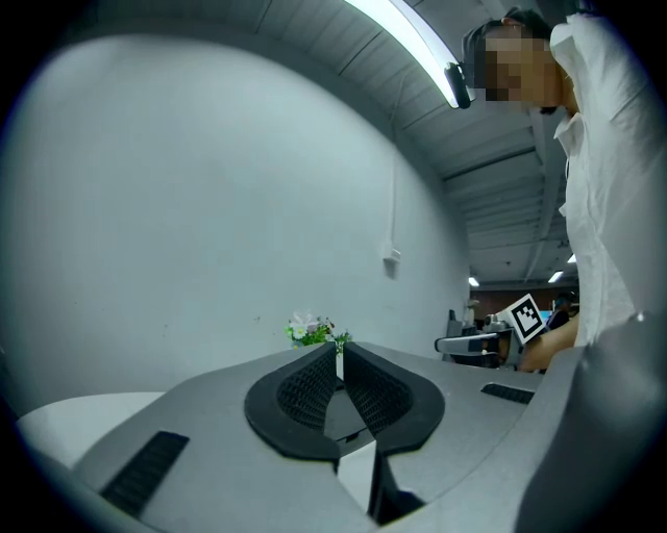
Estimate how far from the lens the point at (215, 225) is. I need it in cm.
Estimated at 35.4 cm.
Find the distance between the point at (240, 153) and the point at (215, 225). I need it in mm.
Close to 251 mm.
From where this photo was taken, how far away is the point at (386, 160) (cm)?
The camera is 84.1 cm from the point at (386, 160).
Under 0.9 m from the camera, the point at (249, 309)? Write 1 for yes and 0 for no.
1
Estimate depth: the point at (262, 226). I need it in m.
Roughly 0.429 m.
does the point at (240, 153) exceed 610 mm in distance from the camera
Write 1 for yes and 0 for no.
0
